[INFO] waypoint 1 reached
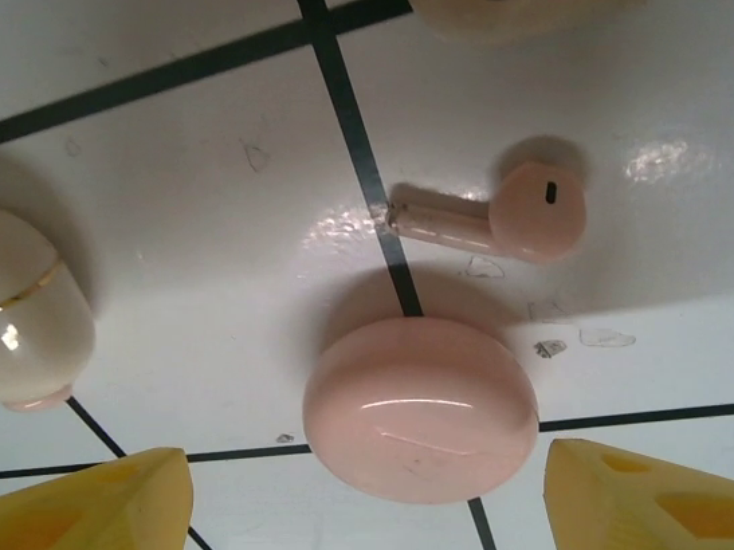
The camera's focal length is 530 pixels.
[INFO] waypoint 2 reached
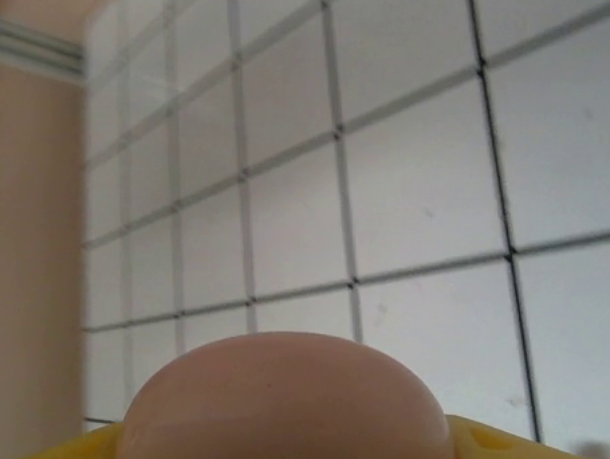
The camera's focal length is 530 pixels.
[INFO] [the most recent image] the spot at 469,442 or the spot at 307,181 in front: the spot at 469,442
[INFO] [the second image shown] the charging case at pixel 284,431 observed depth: 7 cm
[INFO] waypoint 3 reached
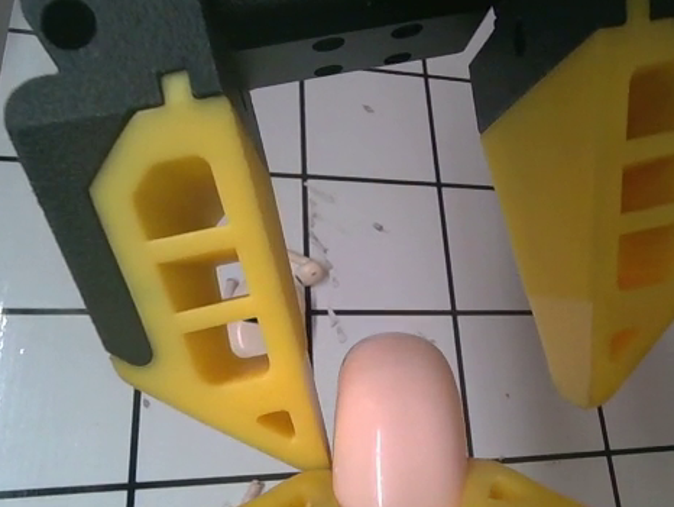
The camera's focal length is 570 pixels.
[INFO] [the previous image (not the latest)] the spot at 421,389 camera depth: 8 cm
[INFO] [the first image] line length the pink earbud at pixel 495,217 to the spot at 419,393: 4 cm
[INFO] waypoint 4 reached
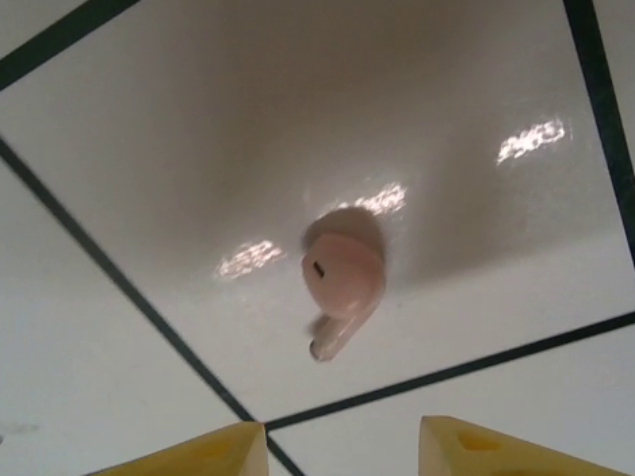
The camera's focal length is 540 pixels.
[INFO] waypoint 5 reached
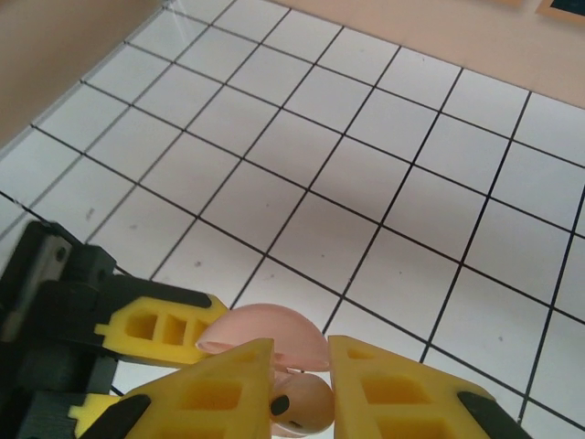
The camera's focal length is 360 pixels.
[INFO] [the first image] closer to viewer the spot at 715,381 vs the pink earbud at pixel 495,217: the pink earbud at pixel 495,217
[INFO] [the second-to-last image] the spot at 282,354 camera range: 13 cm
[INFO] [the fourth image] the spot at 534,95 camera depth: 9 cm
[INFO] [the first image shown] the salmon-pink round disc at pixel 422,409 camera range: 10 cm
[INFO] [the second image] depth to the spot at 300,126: 38 cm
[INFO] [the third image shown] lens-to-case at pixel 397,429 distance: 8 cm
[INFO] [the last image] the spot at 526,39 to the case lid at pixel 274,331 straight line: 55 cm
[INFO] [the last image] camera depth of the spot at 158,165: 48 cm
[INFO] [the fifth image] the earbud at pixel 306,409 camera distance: 8 cm
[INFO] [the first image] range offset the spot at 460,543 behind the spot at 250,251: 6 cm
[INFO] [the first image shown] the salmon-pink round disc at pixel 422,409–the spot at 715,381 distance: 7 cm
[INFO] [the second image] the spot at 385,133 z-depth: 33 cm
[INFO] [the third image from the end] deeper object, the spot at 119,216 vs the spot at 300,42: the spot at 300,42
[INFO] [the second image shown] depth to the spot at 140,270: 53 cm
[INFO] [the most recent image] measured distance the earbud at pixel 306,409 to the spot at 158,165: 45 cm
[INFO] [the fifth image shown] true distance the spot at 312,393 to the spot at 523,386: 37 cm
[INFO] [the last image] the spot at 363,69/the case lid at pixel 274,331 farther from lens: the spot at 363,69
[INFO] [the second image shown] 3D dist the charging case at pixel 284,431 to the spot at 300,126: 33 cm
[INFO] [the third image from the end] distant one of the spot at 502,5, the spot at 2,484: the spot at 2,484
